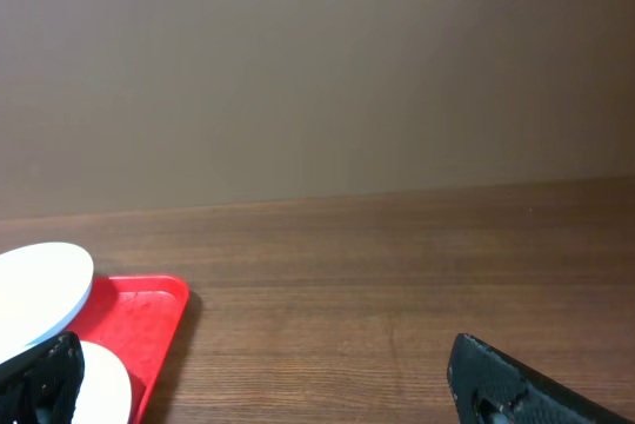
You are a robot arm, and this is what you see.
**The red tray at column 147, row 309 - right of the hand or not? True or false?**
False.

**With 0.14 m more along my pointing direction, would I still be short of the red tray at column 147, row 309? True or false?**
True.

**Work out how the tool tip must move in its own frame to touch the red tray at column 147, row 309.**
0.127 m to the left; 0.190 m down; 0.250 m forward.

